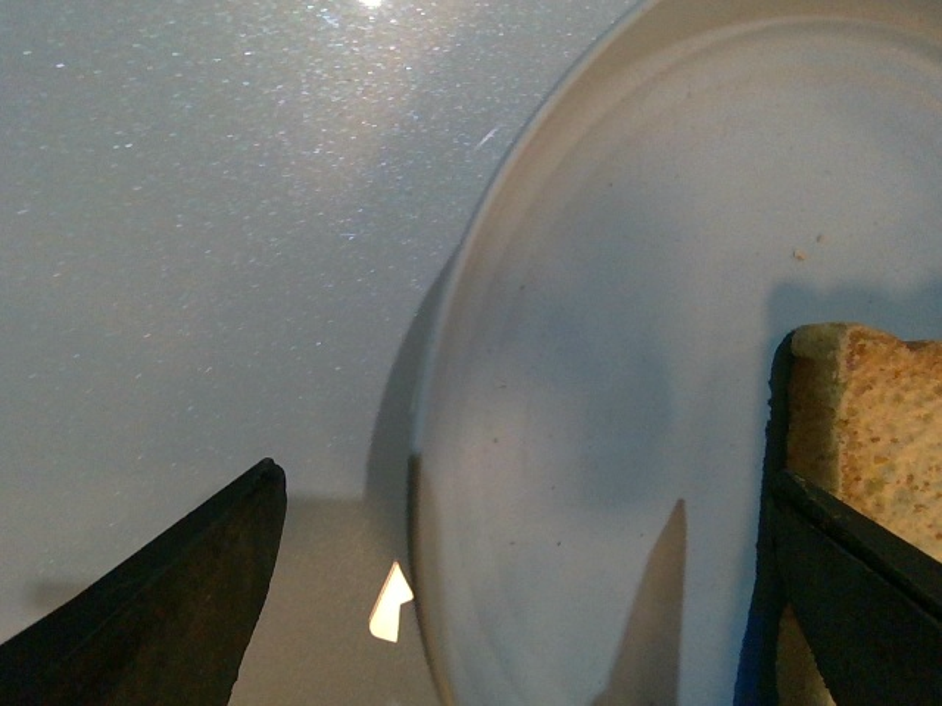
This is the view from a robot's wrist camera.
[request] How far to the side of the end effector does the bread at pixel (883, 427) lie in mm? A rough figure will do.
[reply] Right: 72 millimeters.
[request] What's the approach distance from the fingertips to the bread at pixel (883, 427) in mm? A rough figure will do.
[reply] 14 millimeters.
